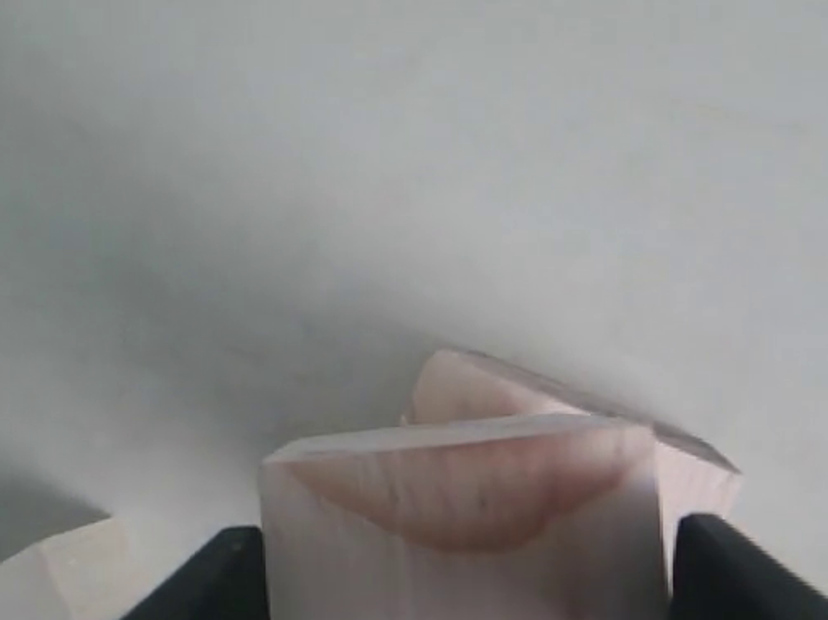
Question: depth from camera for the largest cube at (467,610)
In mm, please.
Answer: Approximately 111 mm.

